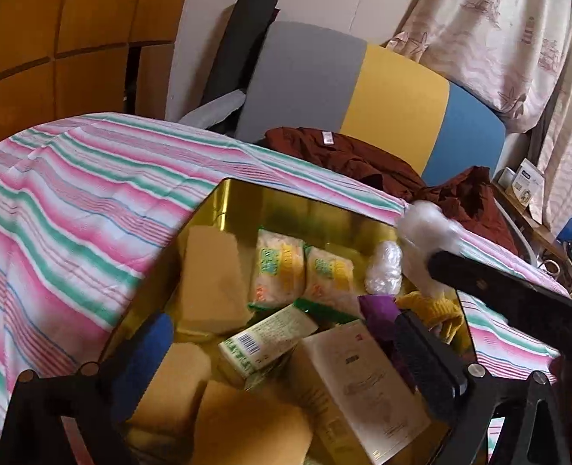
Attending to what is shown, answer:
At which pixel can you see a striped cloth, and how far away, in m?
(69, 201), 0.250 m

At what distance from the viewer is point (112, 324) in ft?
0.560

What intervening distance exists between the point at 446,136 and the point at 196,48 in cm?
120.0

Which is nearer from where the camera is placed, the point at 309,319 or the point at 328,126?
the point at 309,319

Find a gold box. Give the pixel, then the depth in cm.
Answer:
[241, 201], 30.1 cm

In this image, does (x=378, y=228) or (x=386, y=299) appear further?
(x=378, y=228)

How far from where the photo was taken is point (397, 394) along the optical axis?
131 mm

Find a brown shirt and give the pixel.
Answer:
(370,158)

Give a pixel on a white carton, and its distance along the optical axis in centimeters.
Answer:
[361,386], 13.3 centimeters

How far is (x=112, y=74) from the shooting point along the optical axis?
677mm

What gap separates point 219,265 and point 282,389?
0.104m

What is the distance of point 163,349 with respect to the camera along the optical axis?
92mm

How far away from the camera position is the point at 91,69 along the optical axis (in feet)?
1.823

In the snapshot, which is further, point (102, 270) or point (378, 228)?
point (378, 228)

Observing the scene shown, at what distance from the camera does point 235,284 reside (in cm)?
18.0

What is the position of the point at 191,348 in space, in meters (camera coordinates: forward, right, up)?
(0.147, -0.059, -0.073)

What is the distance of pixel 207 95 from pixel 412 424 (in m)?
1.181

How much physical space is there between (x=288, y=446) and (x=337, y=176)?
43.5cm

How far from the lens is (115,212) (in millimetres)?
261

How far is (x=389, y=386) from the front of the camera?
5.31 inches

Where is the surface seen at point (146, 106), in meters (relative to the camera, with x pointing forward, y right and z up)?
(0.999, -0.643, 0.588)
